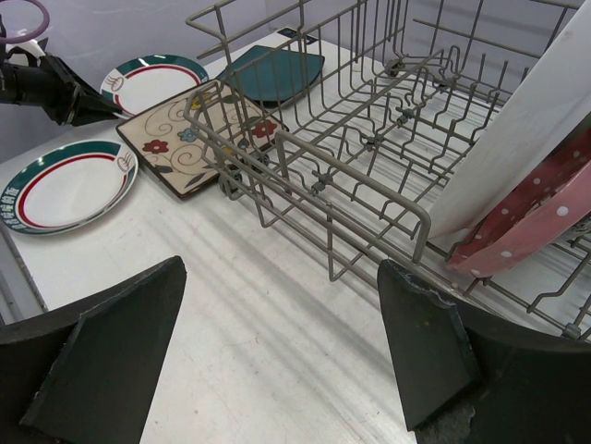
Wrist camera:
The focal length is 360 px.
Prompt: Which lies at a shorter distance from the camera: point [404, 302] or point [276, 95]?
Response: point [404, 302]

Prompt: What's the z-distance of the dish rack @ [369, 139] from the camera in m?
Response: 0.531

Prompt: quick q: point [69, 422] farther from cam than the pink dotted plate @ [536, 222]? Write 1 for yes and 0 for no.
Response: 0

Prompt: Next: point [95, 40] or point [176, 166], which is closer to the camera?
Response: point [176, 166]

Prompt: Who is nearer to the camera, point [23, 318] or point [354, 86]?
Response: point [23, 318]

